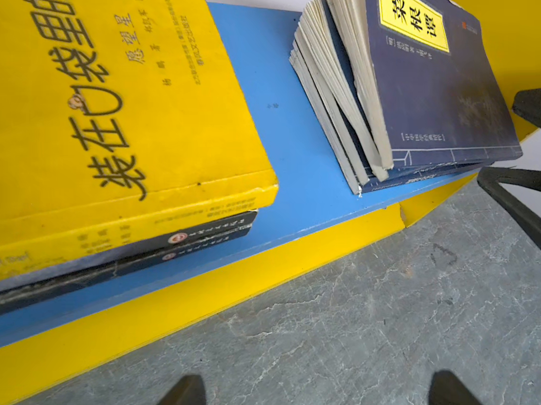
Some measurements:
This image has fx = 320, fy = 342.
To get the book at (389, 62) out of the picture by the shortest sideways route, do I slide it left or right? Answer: right
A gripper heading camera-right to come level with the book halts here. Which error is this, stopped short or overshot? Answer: stopped short
